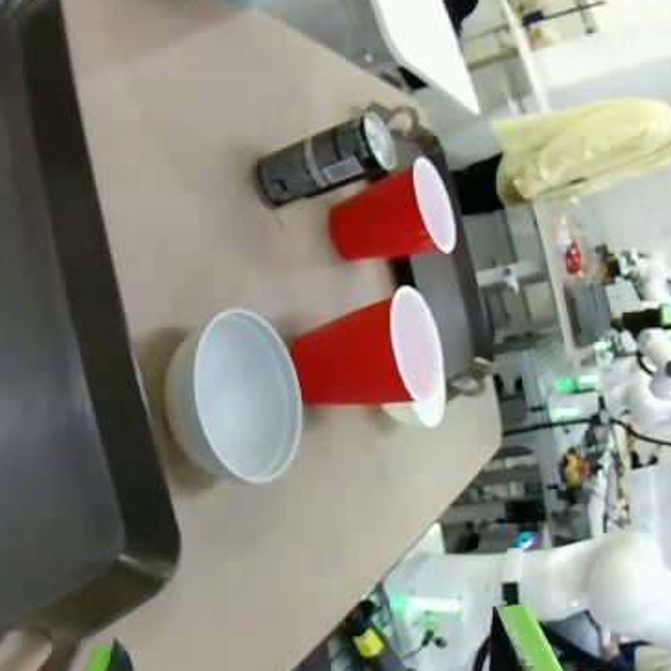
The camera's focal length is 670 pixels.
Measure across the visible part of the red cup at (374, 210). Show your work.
True size ≈ 11.7 cm
Endpoints: (330, 214), (451, 204)
Size in pixels = √((451 - 330)² + (214 - 204)²) = 121 px
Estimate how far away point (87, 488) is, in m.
0.368
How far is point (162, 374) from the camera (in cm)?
42.1
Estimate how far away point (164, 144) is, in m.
0.457
